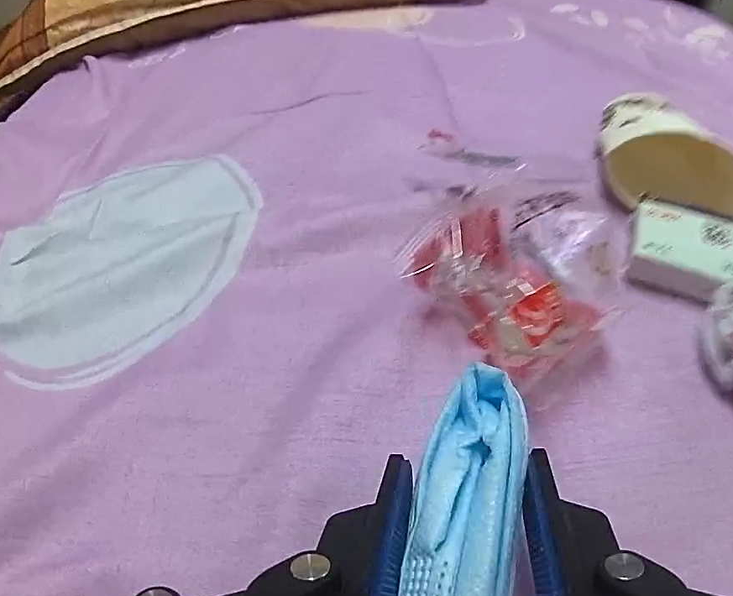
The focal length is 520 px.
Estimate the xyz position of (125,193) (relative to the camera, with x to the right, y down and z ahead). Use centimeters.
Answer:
(-13.9, -6.0, 26.8)

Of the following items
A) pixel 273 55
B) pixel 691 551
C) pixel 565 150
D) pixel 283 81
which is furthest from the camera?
pixel 273 55

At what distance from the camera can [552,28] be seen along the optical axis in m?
0.478

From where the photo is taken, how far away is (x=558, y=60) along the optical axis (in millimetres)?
401

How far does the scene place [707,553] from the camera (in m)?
0.117

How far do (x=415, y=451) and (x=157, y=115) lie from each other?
0.312 meters

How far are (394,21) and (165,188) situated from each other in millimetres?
339

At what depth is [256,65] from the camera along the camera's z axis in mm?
398

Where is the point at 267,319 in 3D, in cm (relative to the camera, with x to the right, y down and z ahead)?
(-3.8, 0.8, 19.3)

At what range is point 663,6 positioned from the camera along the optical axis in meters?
0.638

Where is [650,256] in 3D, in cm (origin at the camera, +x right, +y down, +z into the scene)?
(11.6, -1.9, 19.0)

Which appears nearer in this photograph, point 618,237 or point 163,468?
point 163,468

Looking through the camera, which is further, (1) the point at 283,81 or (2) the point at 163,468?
(1) the point at 283,81

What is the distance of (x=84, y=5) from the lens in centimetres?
42.9

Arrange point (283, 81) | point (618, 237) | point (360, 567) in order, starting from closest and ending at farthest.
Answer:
point (360, 567)
point (618, 237)
point (283, 81)

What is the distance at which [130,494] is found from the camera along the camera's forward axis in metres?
0.144

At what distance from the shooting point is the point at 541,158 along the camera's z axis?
0.895ft

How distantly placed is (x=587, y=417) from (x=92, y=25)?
56.9cm

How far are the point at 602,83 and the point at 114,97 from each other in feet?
1.325

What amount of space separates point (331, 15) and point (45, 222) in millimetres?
388

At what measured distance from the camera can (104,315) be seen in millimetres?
201

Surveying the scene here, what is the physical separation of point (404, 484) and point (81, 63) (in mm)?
550

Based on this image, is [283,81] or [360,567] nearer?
[360,567]
